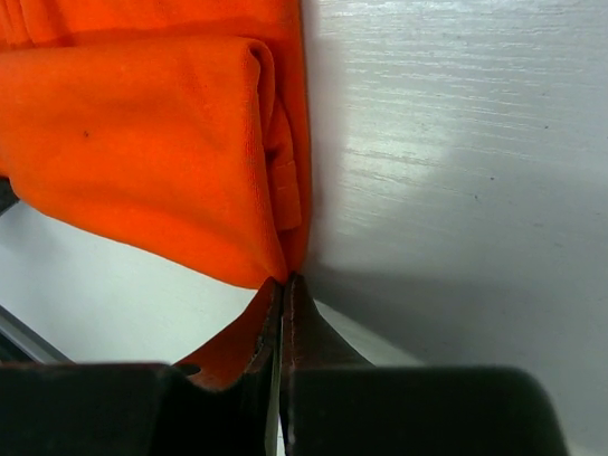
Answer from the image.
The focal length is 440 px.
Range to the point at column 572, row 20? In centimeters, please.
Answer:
The depth is 8.1 centimeters.
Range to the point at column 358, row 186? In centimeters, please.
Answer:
The depth is 12.4 centimeters.
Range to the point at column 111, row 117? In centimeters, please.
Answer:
The depth is 15.4 centimeters.
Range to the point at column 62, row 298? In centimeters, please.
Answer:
The depth is 30.9 centimeters.
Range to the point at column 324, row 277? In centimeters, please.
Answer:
The depth is 14.6 centimeters.
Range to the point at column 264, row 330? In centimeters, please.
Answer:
The depth is 9.6 centimeters.
